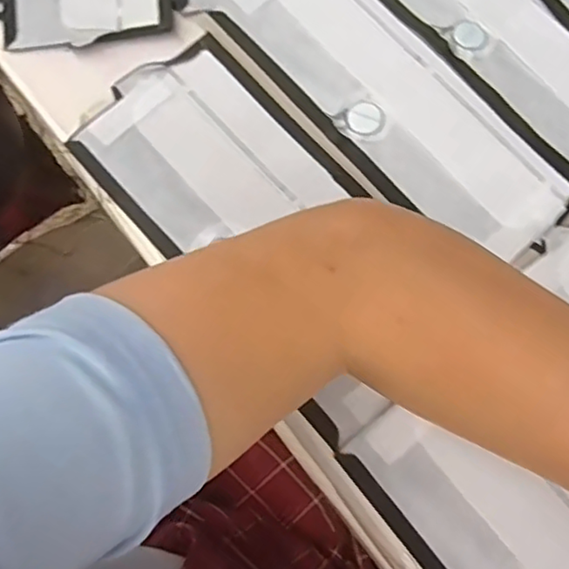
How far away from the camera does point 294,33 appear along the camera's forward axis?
14.81 inches

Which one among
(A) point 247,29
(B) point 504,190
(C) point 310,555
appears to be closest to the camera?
(B) point 504,190

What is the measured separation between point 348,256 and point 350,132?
0.510ft

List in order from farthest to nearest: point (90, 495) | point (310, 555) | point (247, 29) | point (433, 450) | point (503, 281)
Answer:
1. point (310, 555)
2. point (247, 29)
3. point (433, 450)
4. point (503, 281)
5. point (90, 495)

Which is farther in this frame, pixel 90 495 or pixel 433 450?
pixel 433 450

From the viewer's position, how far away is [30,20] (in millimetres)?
415

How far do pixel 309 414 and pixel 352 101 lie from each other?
18.1 cm

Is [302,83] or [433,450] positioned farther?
[302,83]

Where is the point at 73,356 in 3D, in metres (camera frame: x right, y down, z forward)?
(-0.061, 0.021, 0.186)

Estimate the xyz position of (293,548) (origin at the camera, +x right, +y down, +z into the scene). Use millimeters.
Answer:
(7, 194, 459)

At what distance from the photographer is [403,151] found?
13.99 inches

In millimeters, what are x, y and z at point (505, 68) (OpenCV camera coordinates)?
(132, -129, 361)

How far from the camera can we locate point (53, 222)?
1.415 feet

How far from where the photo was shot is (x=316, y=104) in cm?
36.1

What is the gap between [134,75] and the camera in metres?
0.373

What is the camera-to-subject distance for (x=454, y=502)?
29.9 cm

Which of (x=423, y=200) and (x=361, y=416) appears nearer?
(x=361, y=416)

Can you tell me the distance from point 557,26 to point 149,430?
339 mm

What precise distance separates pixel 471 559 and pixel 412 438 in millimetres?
62

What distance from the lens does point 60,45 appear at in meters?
0.408

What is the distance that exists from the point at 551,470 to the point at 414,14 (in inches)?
10.88

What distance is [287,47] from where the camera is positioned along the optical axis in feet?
1.228

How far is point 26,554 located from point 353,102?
28.2 cm
